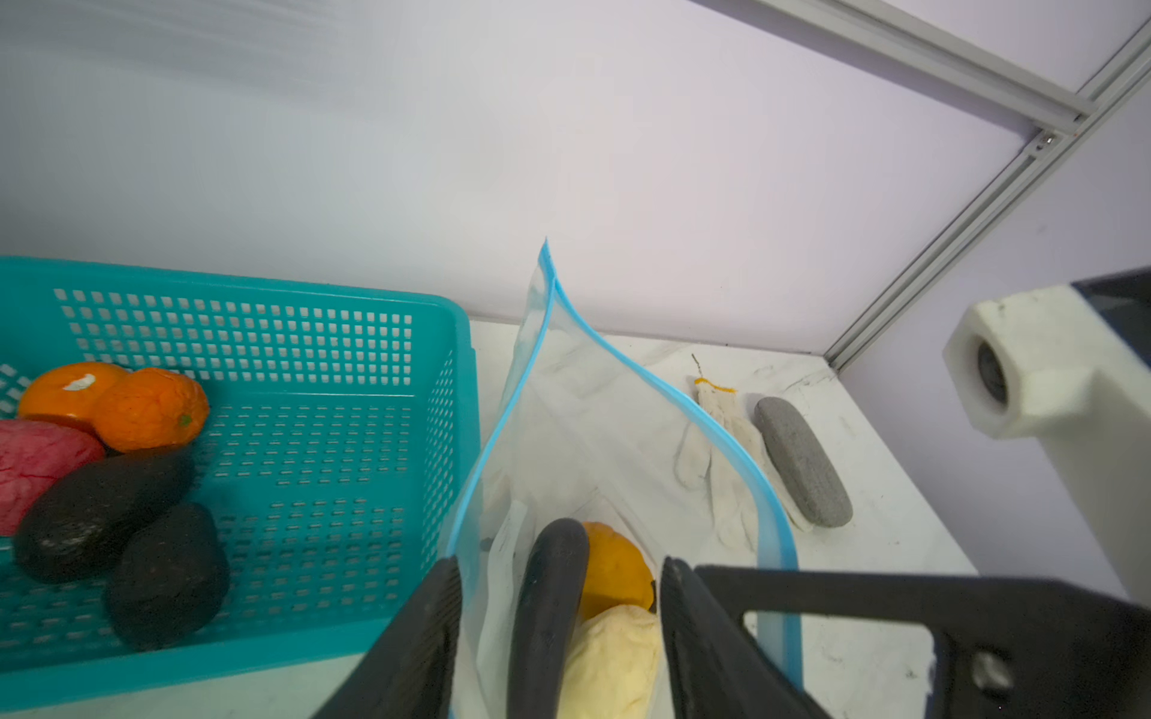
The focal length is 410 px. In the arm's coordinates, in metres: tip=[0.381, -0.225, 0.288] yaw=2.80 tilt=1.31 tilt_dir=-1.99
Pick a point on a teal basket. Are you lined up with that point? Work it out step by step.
Teal basket: at (337, 445)
Where the gripper would land if lowered vertically: below the picture
Gap right in the picture: about -0.140 m
Gap up in the picture: about 0.191 m
Picture right, in the arm's axes = (cos(yaw), sin(yaw)) = (cos(2.80), sin(2.80)) = (-0.942, 0.335)
Picture up, in the arm's axes = (-sin(yaw), cos(yaw)) = (-0.335, -0.942)
Move = gap right * picture right + gap up * picture up = -0.140 * (-0.942, 0.335) + 0.191 * (-0.335, -0.942) = (0.068, -0.227) m
Goal = tip + move = (0.381, -0.225) + (0.068, -0.227) = (0.449, -0.452) m
Length of the move = sqrt(0.068^2 + (-0.227)^2) = 0.237 m
Lined up (within 0.02 m)? 0.237 >= 0.02, so no
